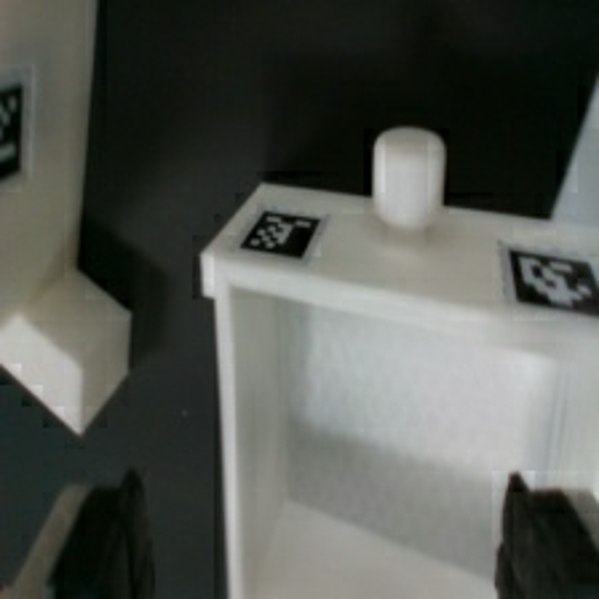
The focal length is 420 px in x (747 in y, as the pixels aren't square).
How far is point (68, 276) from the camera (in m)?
0.199
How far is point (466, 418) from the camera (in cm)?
15.2
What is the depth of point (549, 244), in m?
0.124
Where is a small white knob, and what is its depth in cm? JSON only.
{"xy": [407, 161], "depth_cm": 11.3}
